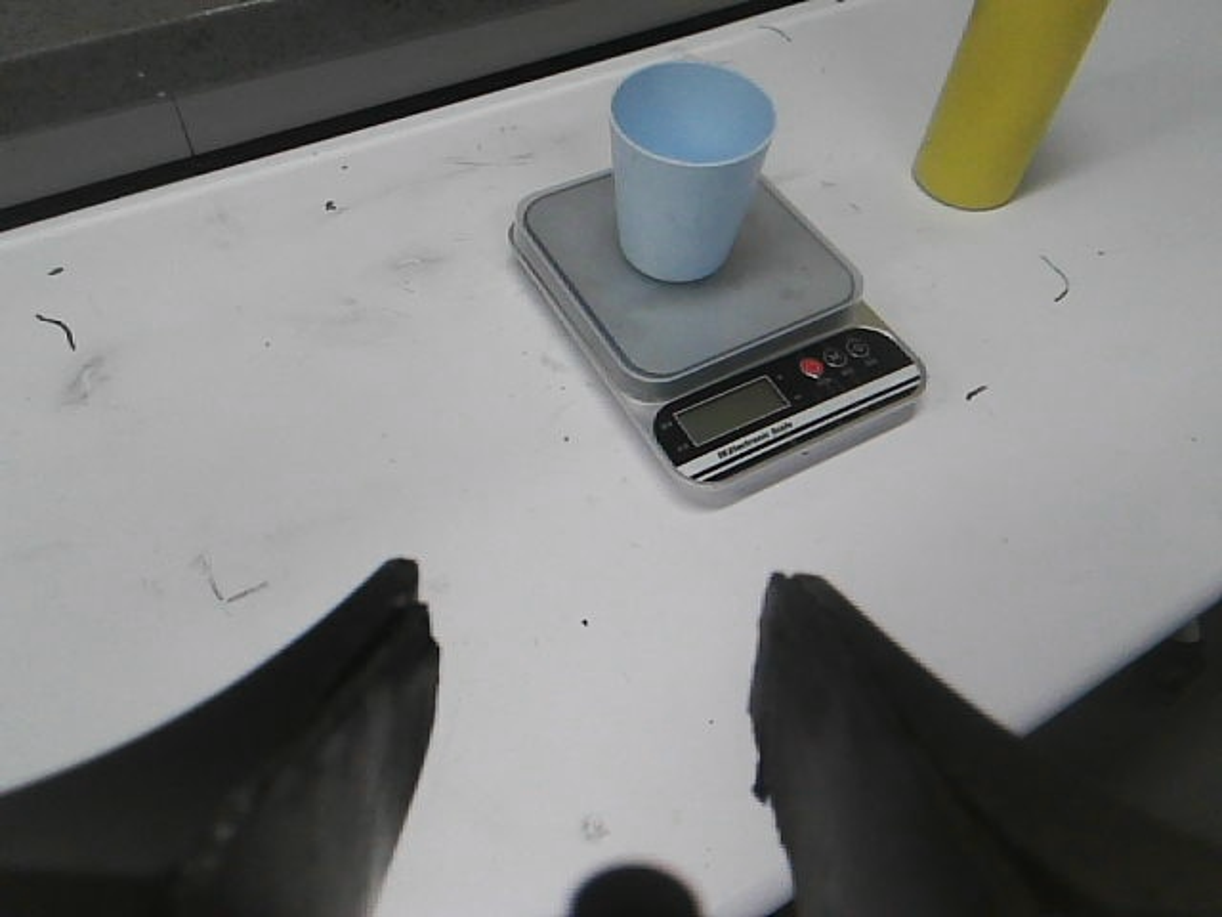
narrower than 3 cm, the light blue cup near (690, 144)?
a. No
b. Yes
a
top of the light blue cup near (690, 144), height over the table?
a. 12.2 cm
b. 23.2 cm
a
